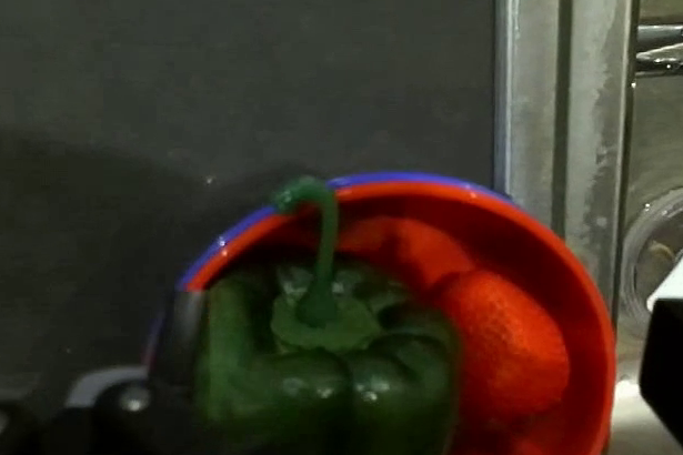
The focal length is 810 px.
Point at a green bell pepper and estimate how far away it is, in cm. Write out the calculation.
Position in the image: (328, 362)
Endpoints: (225, 275), (449, 434)
Apparent size = √((449 − 225)² + (434 − 275)²) = 275 px
True size ≈ 7.0 cm
Distance = focal length × true size / apparent size = 810 × 7.0 / 275 = 20.6 cm
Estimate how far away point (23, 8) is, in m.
0.237
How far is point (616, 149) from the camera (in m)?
0.268
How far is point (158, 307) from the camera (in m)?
0.273
